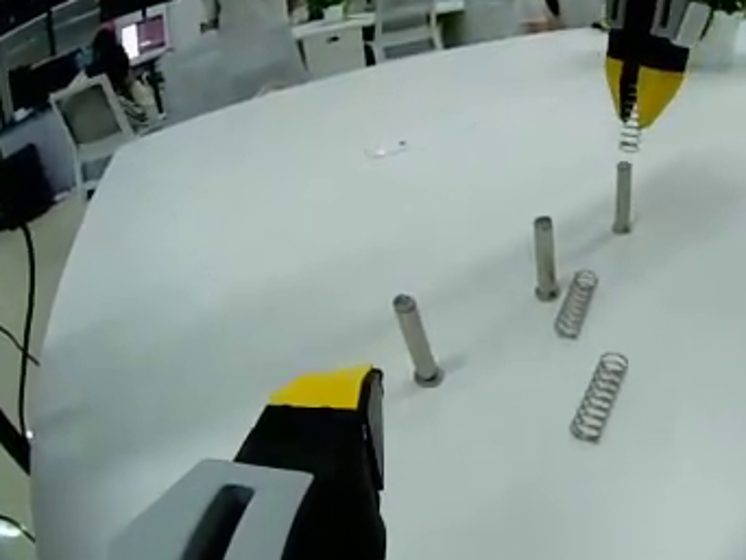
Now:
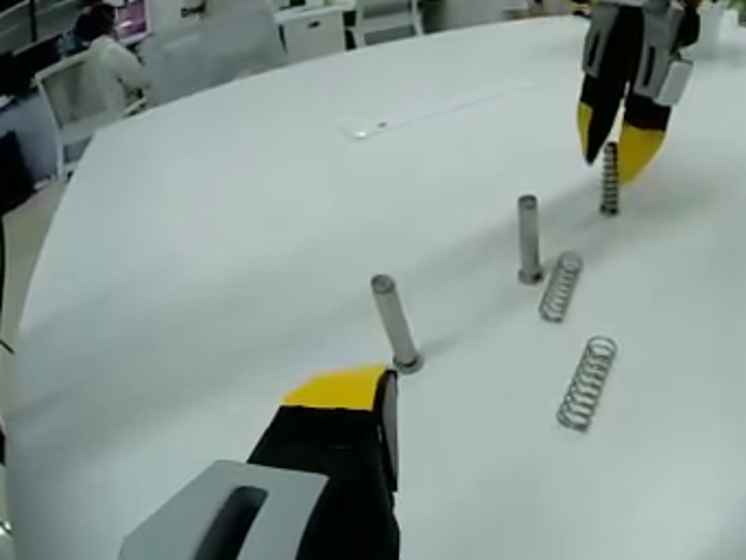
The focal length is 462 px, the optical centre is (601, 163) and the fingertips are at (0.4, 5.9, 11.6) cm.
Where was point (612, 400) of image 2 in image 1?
[623, 414]
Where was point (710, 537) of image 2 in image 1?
[724, 542]
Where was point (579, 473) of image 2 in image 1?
[592, 483]
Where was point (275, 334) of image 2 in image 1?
[298, 350]
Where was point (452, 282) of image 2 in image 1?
[470, 299]
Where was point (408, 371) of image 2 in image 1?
[429, 385]
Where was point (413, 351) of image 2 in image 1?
[433, 366]
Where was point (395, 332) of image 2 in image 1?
[417, 348]
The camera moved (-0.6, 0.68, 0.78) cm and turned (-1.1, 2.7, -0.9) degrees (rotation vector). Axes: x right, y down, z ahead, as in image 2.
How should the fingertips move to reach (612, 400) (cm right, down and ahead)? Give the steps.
Match in image 1: (623, 414)
Lens distortion: too large to triangulate
Depth by eye: about 20.3 cm
Right of the camera: about 0.5 cm
Down from the camera: about 11.5 cm
From the fingertips = (right, down, depth) - fingertips = (0.5, 11.5, 20.3) - (0.4, 5.9, 11.6) = (0.1, 5.6, 8.7) cm
Between the fingers? no
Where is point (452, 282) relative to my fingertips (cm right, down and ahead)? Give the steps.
Match in image 1: (470, 299)
Lens distortion: small
Corrected for the turn = (470, 299) rotated by (1.1, -2.7, 0.9) degrees = (445, 289)
Shift in x = 445 - 452 = -7 px, too small to triangulate
Depth by eye: about 28.0 cm
Right of the camera: about -9.6 cm
Down from the camera: about 7.6 cm
From the fingertips = (right, down, depth) - fingertips = (-9.6, 7.6, 28.0) - (0.4, 5.9, 11.6) = (-10.0, 1.7, 16.4) cm
Between the fingers? no
